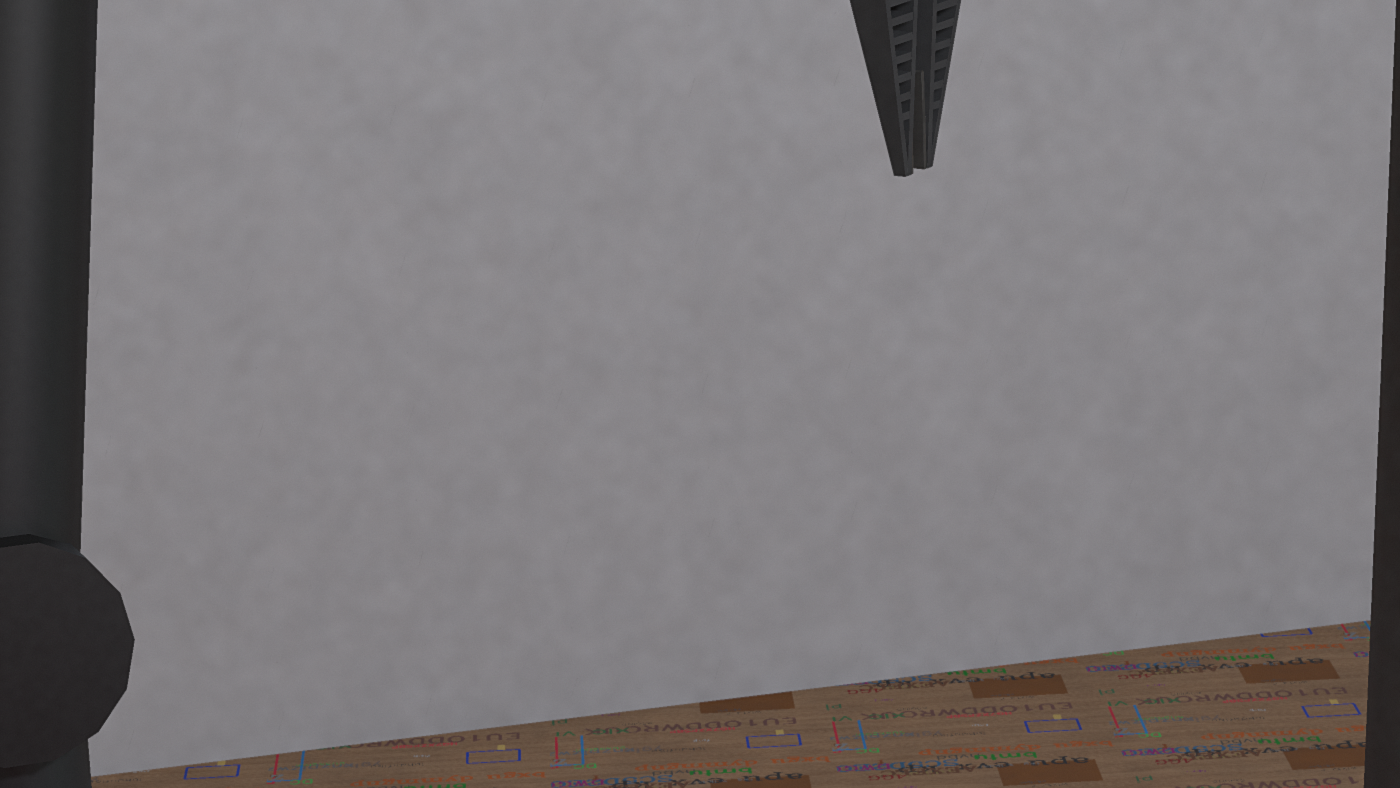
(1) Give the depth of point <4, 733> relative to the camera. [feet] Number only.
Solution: 5.1
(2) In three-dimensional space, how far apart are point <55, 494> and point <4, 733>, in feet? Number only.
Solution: 0.3
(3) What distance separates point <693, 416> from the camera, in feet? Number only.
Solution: 14.7
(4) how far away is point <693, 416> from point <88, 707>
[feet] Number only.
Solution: 9.6
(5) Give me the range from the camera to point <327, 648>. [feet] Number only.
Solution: 14.6
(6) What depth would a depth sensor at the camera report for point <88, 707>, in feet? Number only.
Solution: 5.1
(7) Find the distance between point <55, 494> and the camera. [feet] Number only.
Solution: 5.1
